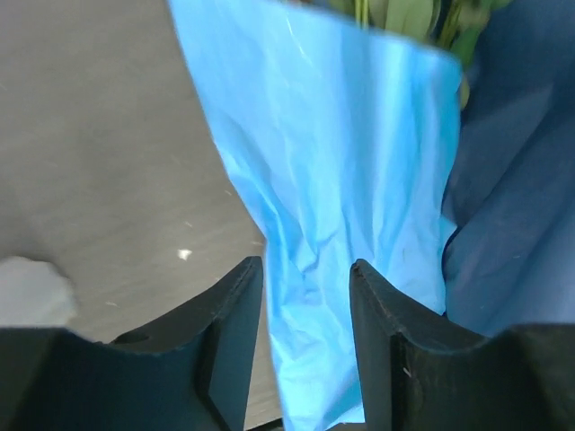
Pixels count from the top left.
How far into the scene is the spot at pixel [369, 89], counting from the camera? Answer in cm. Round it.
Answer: roughly 24 centimetres
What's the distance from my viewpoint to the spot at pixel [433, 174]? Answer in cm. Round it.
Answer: roughly 27 centimetres
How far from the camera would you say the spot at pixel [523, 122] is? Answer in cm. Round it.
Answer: roughly 25 centimetres
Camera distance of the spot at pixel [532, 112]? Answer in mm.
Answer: roughly 244 millimetres
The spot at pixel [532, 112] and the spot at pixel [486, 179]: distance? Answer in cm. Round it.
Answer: roughly 5 centimetres
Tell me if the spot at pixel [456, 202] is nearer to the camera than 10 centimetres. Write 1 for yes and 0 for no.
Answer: 0
